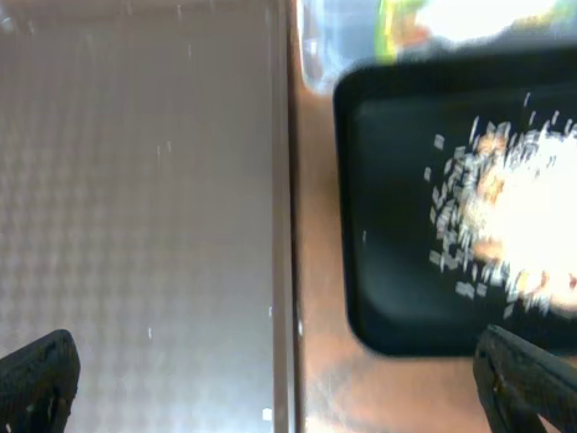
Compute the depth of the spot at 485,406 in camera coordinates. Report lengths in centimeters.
Looks like 9.5 cm.
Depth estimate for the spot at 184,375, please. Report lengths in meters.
Depth: 0.270 m.
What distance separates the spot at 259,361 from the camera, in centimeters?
Depth: 26.7 cm.
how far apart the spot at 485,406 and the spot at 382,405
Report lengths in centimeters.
It comes to 17.7 cm.
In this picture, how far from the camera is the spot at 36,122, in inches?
It's 13.2 in away.
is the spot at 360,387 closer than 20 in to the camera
yes
